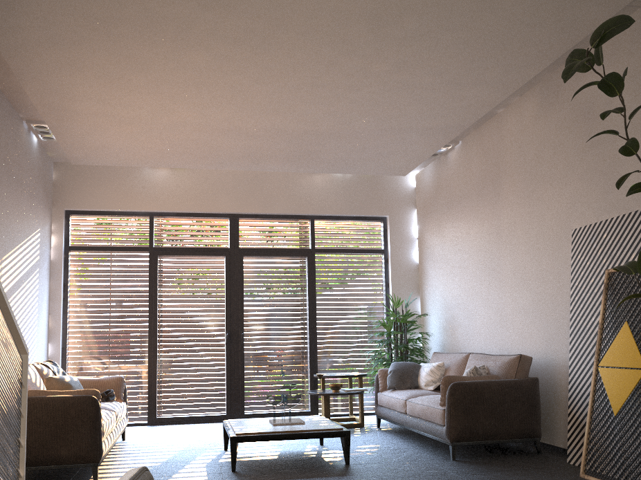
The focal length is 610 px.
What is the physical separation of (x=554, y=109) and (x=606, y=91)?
7.16 ft

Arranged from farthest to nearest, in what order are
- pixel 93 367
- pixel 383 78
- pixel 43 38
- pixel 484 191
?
1. pixel 93 367
2. pixel 484 191
3. pixel 383 78
4. pixel 43 38

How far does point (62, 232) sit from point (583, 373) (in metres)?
6.52

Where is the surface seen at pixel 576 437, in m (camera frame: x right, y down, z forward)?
(2.14, 1.65, 5.07)

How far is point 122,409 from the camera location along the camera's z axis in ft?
21.0

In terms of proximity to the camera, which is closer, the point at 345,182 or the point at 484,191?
the point at 484,191

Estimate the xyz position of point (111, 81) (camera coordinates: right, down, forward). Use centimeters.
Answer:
(-187, -141, 555)

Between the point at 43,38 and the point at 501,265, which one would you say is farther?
the point at 501,265

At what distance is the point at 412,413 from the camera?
20.5ft

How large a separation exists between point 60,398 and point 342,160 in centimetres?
469

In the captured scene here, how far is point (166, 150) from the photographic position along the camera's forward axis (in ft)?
24.6

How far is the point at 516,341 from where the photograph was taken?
639 cm

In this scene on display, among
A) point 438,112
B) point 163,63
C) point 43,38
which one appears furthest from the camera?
point 438,112

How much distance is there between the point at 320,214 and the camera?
29.3 feet

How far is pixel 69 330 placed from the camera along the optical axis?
8.11 meters

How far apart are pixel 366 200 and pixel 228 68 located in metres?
4.15

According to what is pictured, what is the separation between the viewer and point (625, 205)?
16.0 feet

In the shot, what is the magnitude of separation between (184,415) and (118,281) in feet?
6.72

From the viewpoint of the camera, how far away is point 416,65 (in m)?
5.38

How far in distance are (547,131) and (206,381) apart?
17.6ft

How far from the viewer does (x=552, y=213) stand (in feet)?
19.2

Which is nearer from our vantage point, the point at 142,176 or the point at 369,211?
the point at 142,176

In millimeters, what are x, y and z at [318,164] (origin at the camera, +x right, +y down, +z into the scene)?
(-24, -1000, 8268)
